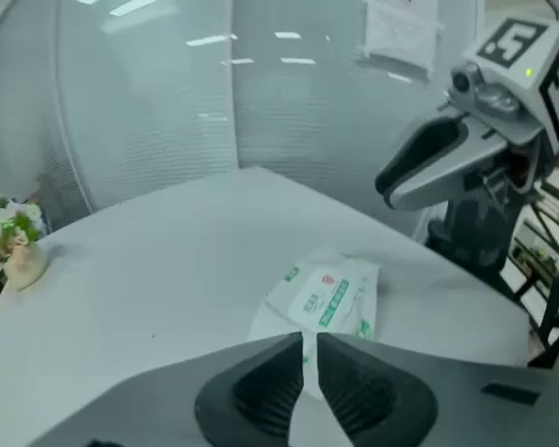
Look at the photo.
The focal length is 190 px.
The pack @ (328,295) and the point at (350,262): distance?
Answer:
6.7 centimeters.
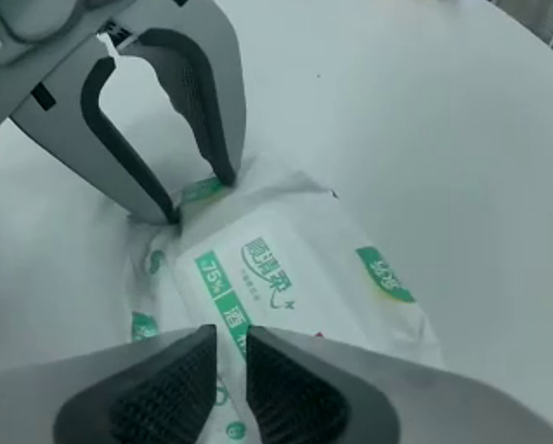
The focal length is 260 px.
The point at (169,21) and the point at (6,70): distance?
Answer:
7.6 centimeters.
